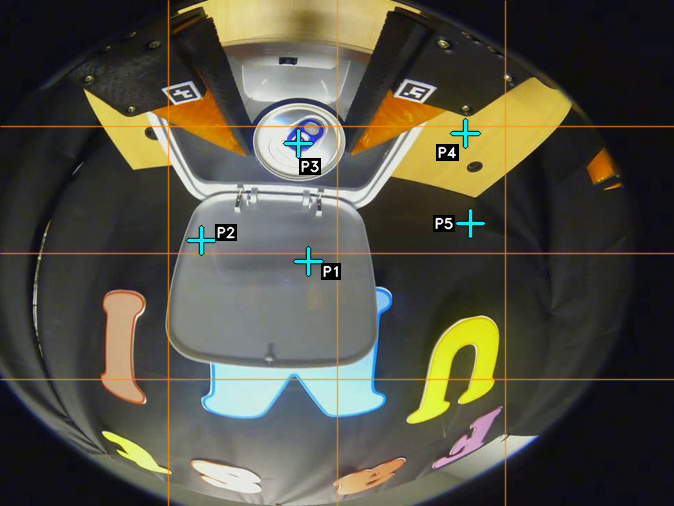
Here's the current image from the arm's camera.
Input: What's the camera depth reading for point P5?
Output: around 58.3 centimetres
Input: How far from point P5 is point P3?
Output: around 62.6 centimetres
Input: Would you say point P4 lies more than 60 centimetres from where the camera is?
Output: no
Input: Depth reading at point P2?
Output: around 18.6 centimetres
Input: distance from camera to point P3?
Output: around 12.7 centimetres
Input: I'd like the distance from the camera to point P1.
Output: around 20.8 centimetres
